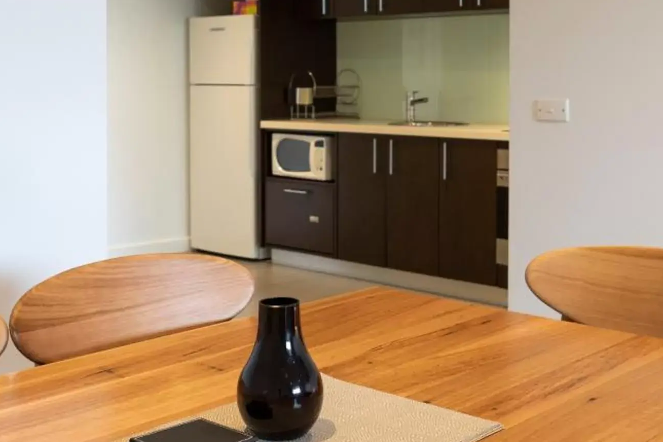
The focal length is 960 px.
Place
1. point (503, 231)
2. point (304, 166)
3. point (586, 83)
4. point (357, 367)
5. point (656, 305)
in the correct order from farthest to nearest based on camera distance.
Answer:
point (304, 166) → point (503, 231) → point (586, 83) → point (656, 305) → point (357, 367)

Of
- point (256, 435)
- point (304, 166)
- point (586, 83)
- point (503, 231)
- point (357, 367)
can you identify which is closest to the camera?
point (256, 435)

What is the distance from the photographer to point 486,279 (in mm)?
5244

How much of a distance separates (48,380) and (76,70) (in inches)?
48.1

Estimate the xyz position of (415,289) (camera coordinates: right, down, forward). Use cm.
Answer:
(49, 39, 567)

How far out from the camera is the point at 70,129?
2508 millimetres

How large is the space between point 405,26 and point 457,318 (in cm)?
468

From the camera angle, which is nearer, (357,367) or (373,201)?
(357,367)

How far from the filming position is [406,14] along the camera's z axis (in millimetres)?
5849

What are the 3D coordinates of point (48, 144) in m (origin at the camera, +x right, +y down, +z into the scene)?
(-0.73, -0.20, 2.47)

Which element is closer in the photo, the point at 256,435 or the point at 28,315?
the point at 256,435

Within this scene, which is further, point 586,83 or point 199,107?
point 199,107

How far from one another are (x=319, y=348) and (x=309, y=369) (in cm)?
46

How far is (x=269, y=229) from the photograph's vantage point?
644 centimetres

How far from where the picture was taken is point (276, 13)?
6.29 m

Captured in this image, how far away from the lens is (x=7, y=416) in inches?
52.4

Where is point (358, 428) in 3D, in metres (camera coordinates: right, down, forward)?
(0.03, 0.26, 1.28)

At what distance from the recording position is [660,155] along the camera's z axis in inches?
118

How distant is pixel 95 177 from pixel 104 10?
0.45 meters

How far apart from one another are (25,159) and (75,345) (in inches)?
32.3

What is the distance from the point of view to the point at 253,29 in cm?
622

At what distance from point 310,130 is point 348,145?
1.02 ft

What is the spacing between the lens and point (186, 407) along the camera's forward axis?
4.45 ft
